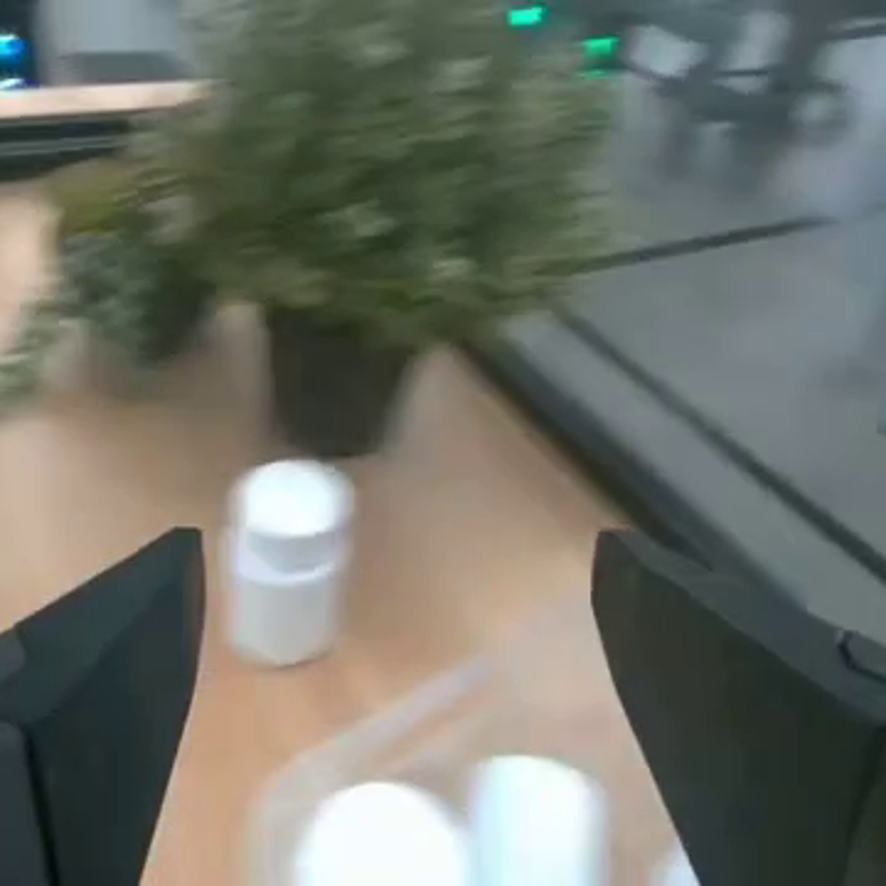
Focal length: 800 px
is the lone bottle narrow enough for a gripper opening of 90 millimeters? Write 1 for yes and 0 for no.
Answer: 1
With the lone bottle as the fixed target, is the plant moved down or up in the image?
Answer: down
For the lone bottle to end up horizontally centred in the image, which way sideways does it need to move?
Answer: right
